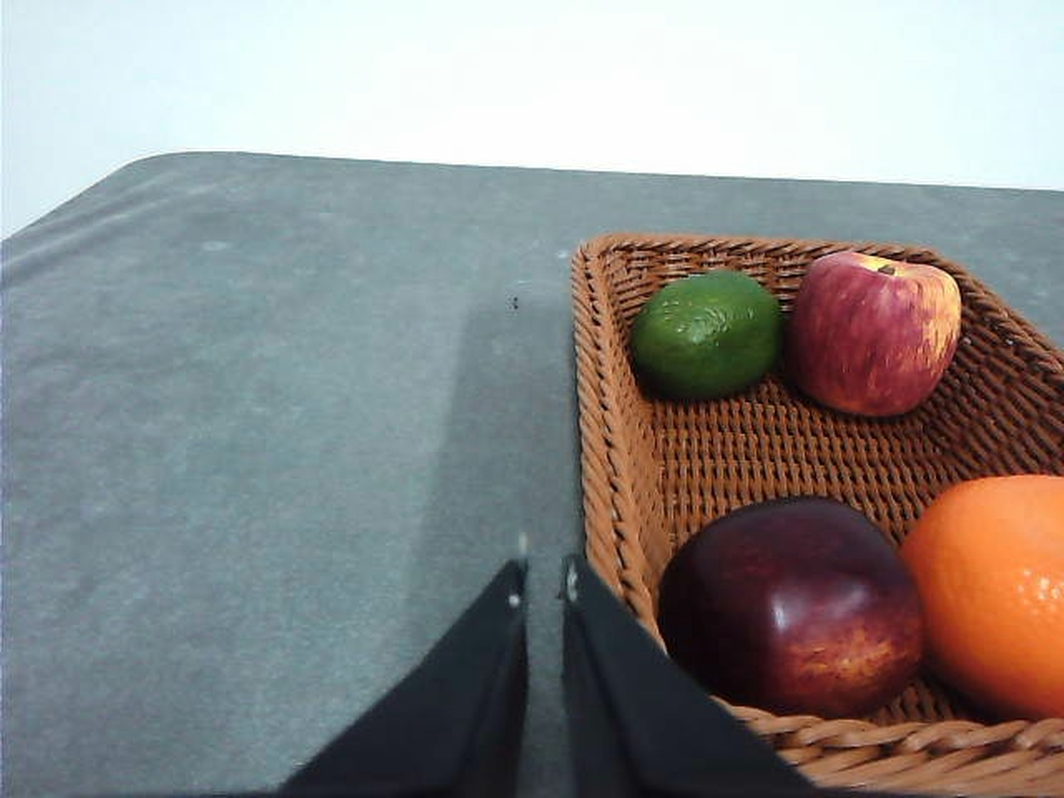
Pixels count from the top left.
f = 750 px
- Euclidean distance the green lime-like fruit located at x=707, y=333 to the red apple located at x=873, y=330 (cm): 6.8
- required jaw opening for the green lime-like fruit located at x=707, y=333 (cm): 7.2
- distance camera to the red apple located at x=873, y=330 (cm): 31.9
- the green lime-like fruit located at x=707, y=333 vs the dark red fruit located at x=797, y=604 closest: dark red fruit
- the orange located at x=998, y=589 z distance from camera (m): 0.201
